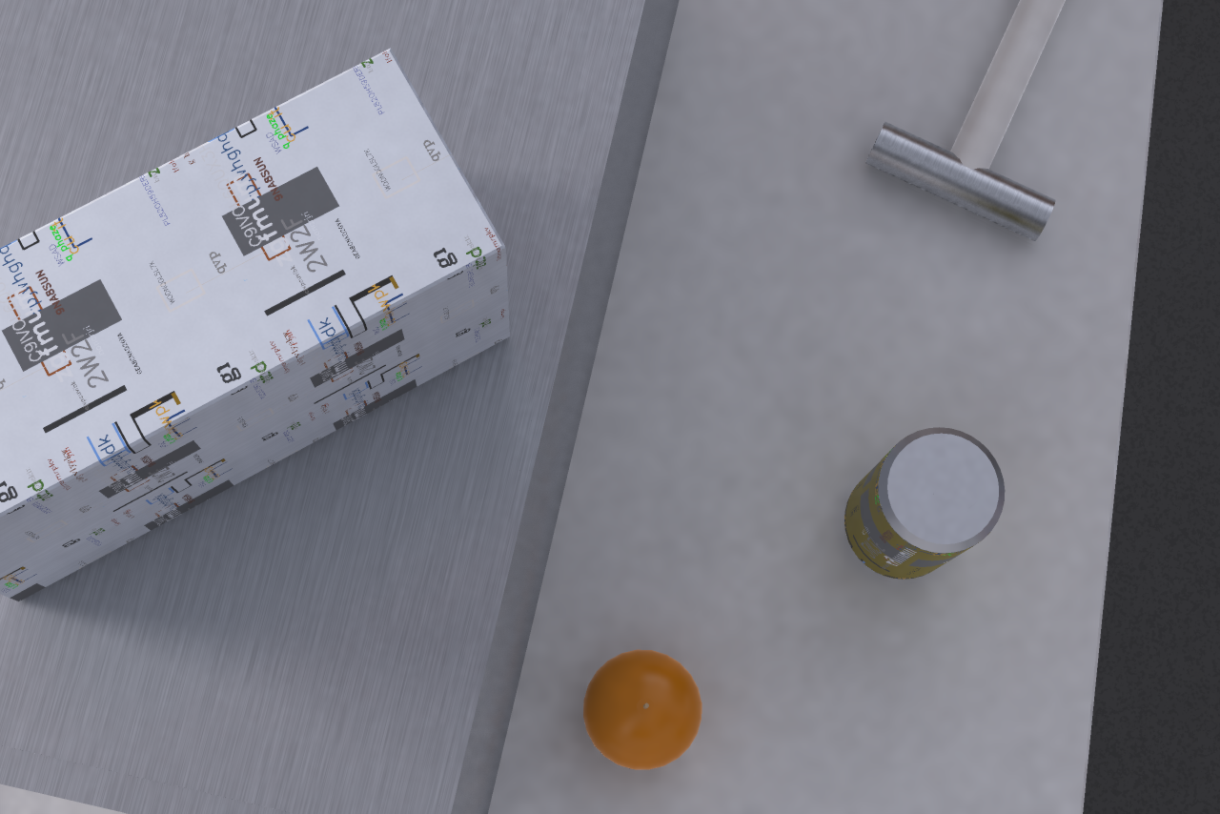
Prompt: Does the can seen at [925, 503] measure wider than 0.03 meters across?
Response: yep

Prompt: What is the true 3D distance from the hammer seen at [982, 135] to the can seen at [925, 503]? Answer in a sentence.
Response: It's about 0.260 meters.

